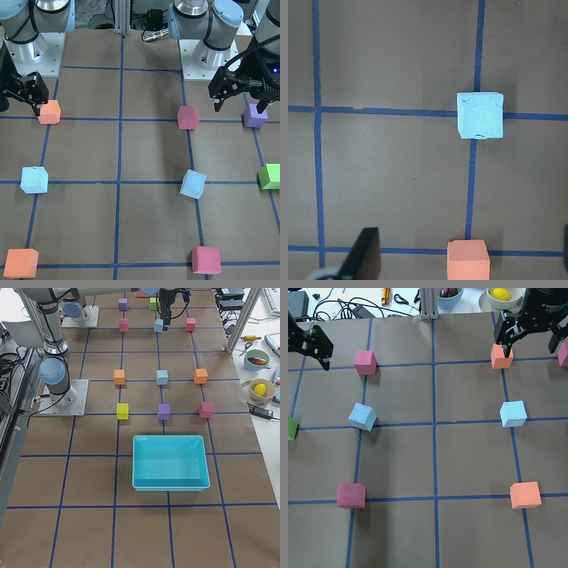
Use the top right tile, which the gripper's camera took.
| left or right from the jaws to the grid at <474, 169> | right |
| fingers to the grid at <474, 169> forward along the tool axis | 32.8 centimeters |
